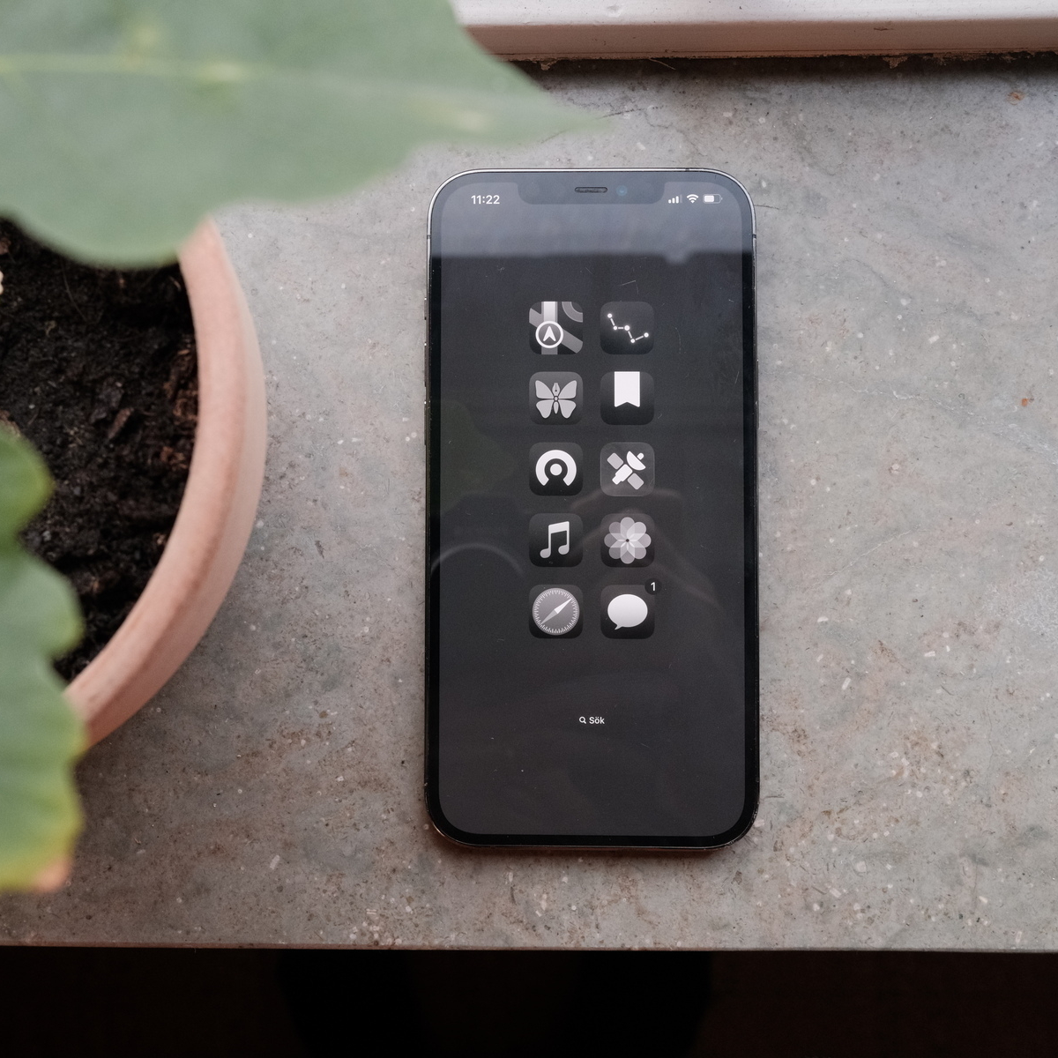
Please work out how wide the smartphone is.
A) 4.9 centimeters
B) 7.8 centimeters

B) 7.8 centimeters

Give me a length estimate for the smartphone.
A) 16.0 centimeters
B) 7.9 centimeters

A) 16.0 centimeters

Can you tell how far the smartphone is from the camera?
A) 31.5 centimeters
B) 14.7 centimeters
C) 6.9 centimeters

A) 31.5 centimeters

